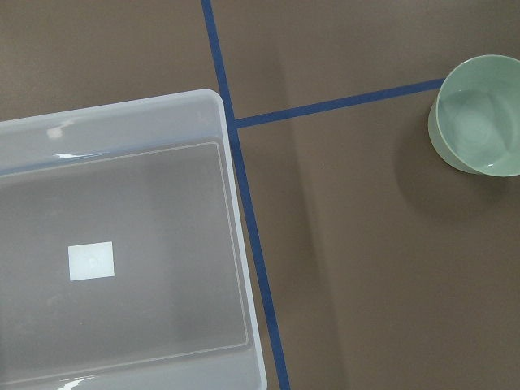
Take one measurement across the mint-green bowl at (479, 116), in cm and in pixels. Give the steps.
Real size ≈ 11.3 cm
Edge pixels: (473, 58), (473, 173)
Size in pixels = 173 - 58 = 115 px
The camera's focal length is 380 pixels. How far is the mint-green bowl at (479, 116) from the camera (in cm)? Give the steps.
Distance from the camera = focal length · real size / size in pixels = 380 · 11.3 / 115 = 37.3 cm
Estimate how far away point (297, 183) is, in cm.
39.1
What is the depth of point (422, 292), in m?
0.38
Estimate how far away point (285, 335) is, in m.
0.37
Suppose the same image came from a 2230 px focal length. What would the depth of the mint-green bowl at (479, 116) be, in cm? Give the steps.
Distance from the camera = focal length · real size / size in pixels = 2230 · 11.3 / 115 = 219.1 cm
